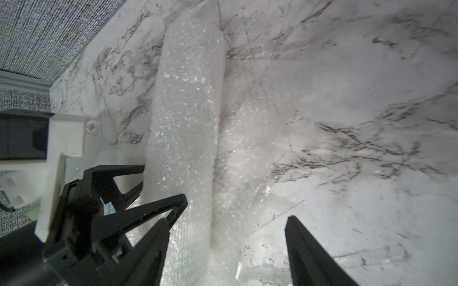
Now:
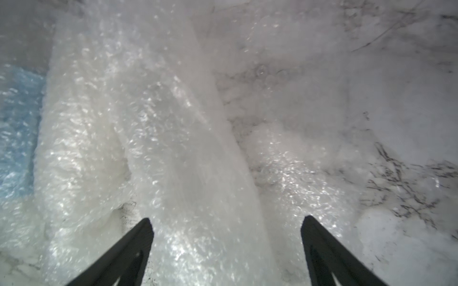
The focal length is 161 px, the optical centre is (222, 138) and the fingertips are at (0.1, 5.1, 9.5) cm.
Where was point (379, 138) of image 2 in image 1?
[316, 119]
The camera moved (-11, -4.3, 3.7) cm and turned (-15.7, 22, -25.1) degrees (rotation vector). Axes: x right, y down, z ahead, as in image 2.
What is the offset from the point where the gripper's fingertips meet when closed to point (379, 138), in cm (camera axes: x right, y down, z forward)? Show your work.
Match in image 1: (316, 119)
Lens distortion: small
With the camera's turn undone = (316, 119) rotated by (15.7, -22, 25.1) degrees = (257, 105)
Shift in x = 257 - 379 = -122 px
Pixels from centre = 257 - 222 = 35 px
Depth = (focal length · move right - pixels from centre · move ahead) / shift = (161 · (-11) - 35 · 3.7) / (-122) = (-1771 - 129.5) / (-122) = -1900.5 / (-122) = 15.6 cm
Right of the camera = (x - centre x) · depth / focal length = (379 - 222) · 15.6 / 161 = 15.2 cm
Down from the camera = (y - centre y) · depth / focal length = (138 - 138) · 15.6 / 161 = 0.0 cm
From the fingertips = (right, down, depth) - fingertips = (15.2, 0.0, 15.6) - (0.1, 5.1, 9.5) = (15.1, -5.1, 6.1) cm
Between the fingers? no
